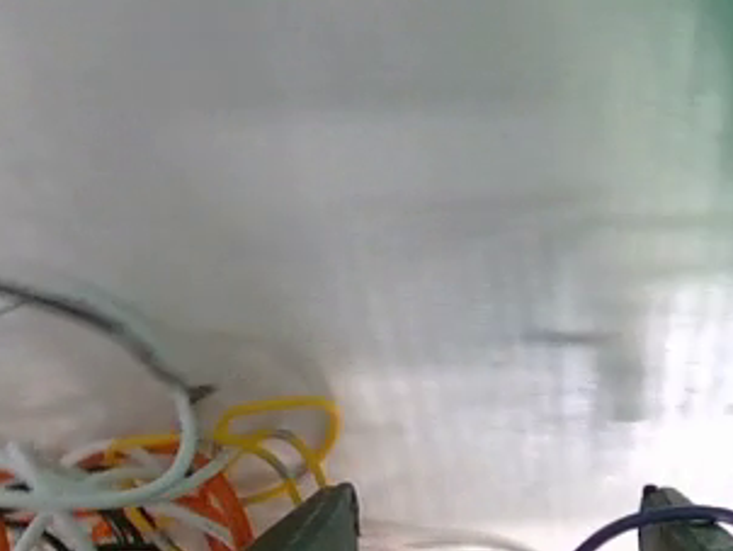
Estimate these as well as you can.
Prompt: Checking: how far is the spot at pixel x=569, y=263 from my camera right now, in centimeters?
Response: 13.4 centimeters

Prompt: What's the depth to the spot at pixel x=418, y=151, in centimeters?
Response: 12.7 centimeters

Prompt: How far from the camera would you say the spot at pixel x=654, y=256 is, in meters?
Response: 0.132 meters

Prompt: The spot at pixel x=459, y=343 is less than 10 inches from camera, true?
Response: yes

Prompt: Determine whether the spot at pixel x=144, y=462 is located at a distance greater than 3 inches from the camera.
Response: yes

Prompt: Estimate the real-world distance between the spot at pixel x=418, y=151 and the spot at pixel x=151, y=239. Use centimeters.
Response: 3.9 centimeters

